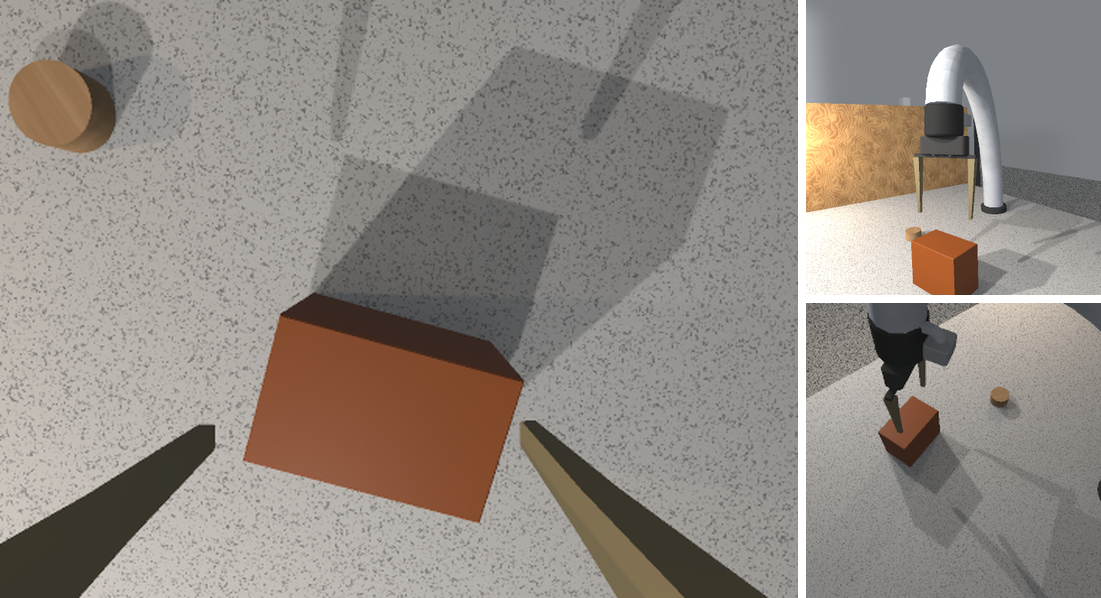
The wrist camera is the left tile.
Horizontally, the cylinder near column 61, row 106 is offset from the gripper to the left.
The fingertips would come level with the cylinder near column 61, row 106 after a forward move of 10.0 cm.
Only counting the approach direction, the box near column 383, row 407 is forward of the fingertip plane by 4.5 cm.
